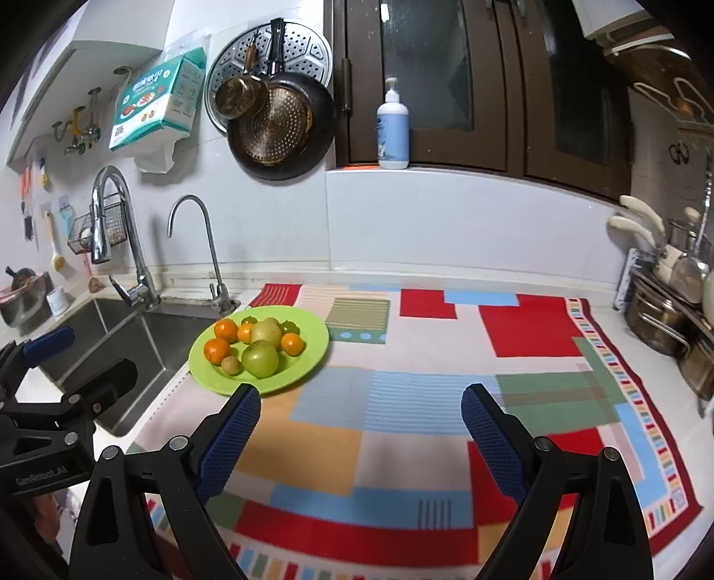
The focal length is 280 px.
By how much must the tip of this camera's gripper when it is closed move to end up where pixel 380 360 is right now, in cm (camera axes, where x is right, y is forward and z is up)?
(2.7, 25.2, -3.9)

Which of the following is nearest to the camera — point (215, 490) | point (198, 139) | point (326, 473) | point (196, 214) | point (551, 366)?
point (215, 490)

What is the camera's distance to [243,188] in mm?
511

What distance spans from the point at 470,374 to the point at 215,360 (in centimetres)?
35.3

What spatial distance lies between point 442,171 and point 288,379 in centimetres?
44.4

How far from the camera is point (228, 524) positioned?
0.548 feet

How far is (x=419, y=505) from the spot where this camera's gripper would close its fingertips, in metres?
0.164

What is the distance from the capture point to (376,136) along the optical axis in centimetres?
48.8

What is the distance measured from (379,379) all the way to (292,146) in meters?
0.414

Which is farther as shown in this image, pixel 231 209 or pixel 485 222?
pixel 231 209

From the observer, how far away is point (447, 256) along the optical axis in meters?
0.526

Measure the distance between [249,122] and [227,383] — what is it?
0.451 m

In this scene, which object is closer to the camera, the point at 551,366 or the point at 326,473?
the point at 326,473

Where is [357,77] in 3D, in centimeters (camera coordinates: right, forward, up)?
(-0.7, 42.4, 47.5)

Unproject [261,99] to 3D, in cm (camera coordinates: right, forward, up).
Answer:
(-17.7, 36.2, 36.8)

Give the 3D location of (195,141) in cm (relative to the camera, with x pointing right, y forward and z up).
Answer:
(-37.8, 45.9, 37.7)

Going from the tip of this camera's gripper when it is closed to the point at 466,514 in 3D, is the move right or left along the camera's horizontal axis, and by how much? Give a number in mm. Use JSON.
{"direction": "right", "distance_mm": 92}

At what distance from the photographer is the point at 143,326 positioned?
51.2 centimetres

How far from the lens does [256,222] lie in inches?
21.49

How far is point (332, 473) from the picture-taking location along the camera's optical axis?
0.229 meters

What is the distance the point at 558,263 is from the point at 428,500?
544 millimetres

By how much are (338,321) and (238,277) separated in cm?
29.6

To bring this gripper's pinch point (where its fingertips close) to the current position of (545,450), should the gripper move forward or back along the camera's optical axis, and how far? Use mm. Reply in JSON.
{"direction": "back", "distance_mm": 69}

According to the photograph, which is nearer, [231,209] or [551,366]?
[551,366]

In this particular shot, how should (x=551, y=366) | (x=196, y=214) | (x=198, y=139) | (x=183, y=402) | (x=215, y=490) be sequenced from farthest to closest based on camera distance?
1. (x=196, y=214)
2. (x=198, y=139)
3. (x=551, y=366)
4. (x=183, y=402)
5. (x=215, y=490)

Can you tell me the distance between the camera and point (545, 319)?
444 millimetres

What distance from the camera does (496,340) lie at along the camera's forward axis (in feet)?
1.342
